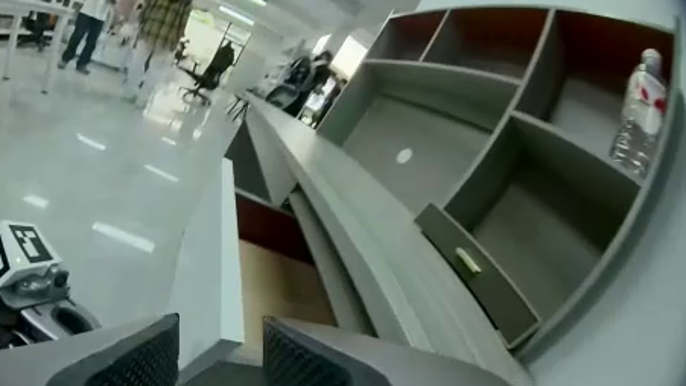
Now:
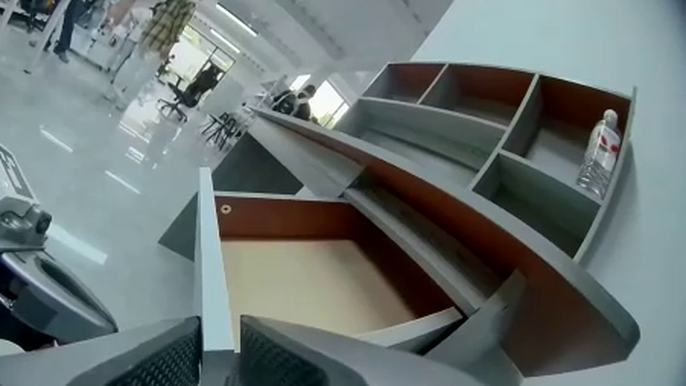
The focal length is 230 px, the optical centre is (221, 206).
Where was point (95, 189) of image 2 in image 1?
[121, 191]
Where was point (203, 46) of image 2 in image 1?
[217, 24]
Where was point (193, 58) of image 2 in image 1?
[209, 38]
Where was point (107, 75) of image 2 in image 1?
[123, 75]
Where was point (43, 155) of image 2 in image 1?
[70, 169]
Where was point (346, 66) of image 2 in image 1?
[363, 20]
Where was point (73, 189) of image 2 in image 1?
[101, 195]
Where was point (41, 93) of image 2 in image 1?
[62, 108]
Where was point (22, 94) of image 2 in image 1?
[44, 114]
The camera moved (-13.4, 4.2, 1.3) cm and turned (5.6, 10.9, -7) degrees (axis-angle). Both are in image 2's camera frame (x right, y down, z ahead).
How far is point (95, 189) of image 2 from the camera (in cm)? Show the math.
In image 1: (121, 191)
Lens distortion: too large to triangulate
Estimated depth ~ 112.6 cm
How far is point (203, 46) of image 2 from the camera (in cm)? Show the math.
In image 1: (217, 24)
Lens distortion: too large to triangulate
Estimated depth ~ 421.1 cm
